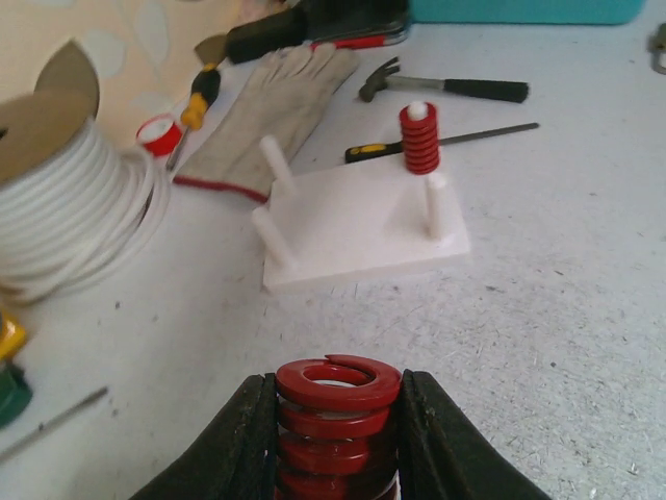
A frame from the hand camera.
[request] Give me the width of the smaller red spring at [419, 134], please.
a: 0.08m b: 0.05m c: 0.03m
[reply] c
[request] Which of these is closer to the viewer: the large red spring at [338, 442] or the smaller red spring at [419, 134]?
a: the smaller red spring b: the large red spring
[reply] b
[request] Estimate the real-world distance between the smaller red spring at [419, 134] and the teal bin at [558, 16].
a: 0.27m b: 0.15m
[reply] a
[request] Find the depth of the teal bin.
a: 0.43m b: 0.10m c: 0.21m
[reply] a
